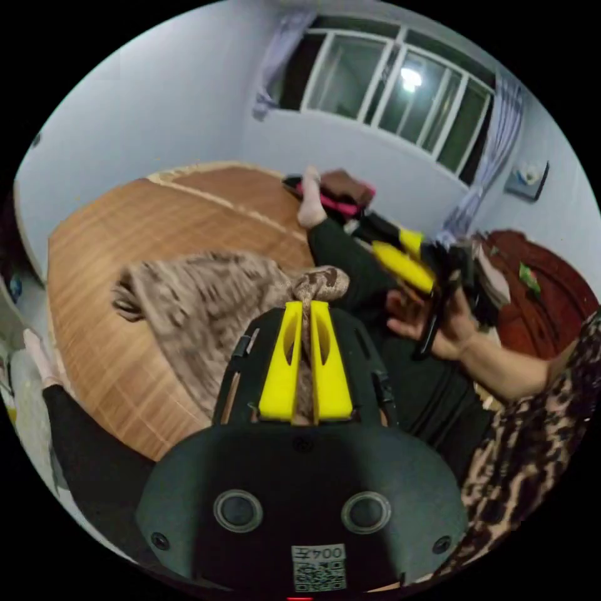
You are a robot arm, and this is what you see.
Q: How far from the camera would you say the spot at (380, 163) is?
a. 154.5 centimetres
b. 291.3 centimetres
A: a
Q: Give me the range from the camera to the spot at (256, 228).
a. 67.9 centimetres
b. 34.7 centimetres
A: a
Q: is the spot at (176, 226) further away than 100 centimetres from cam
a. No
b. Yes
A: a
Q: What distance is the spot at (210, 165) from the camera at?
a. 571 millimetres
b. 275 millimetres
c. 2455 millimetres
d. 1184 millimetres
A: d
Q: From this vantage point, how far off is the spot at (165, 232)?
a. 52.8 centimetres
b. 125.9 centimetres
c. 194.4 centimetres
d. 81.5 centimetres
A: a
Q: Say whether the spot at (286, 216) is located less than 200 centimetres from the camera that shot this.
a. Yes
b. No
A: a
